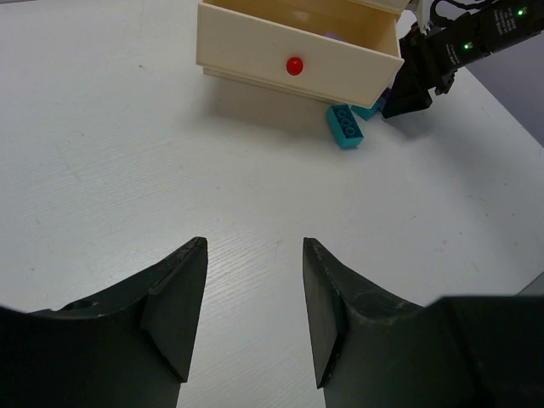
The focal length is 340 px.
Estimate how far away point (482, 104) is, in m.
0.616
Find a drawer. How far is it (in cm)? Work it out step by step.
Location: (248, 40)
Endpoints: (198, 22), (402, 63)
Apparent size = √((402 − 198)² + (63 − 22)²) = 208 px
Physical size ≈ 22.2 cm
Distance from the camera = focal length × physical size ÷ apparent size = 340 × 22.2 ÷ 208 = 36.3 cm
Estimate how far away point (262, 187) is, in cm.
43.4
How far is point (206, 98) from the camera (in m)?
0.480
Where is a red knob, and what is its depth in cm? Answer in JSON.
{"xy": [295, 65], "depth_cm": 37.1}
